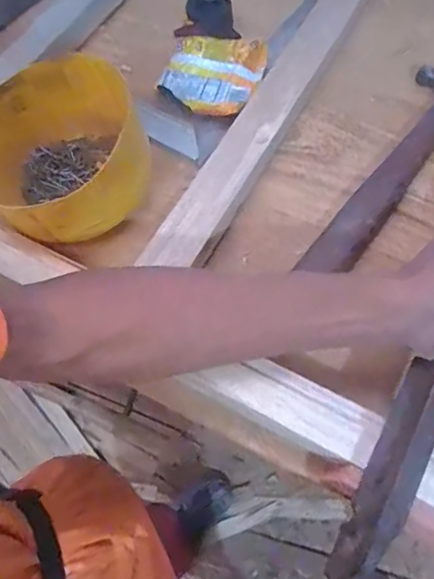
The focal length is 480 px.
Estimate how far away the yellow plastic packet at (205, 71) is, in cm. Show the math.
Edge pixels: (158, 78), (262, 78)
True size ≈ 11.6 cm
Size in pixels = 262 - 158 = 104 px
Depth = focal length * true size / size in pixels = 480 * 11.6 / 104 = 53.5 cm
